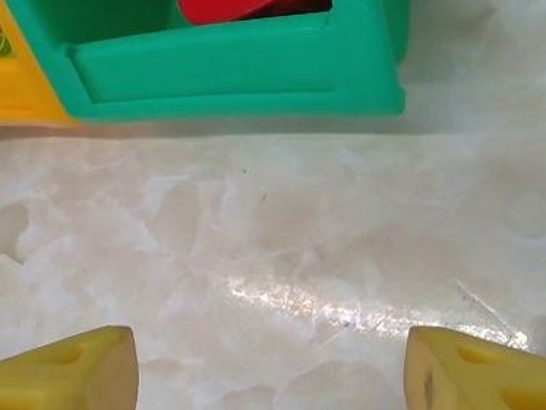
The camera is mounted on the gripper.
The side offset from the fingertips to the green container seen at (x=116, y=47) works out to 5cm left.
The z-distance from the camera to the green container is 18cm.
